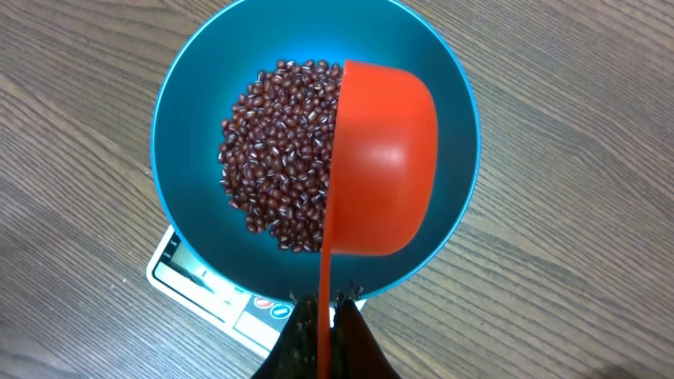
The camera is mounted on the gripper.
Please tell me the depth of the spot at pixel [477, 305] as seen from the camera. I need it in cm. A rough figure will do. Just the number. 27
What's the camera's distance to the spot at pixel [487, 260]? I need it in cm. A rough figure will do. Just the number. 27
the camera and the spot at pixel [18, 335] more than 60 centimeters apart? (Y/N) N.
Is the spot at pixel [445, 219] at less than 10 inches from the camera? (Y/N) Y.
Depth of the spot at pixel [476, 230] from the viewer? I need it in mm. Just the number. 269
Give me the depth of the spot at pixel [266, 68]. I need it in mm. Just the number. 225
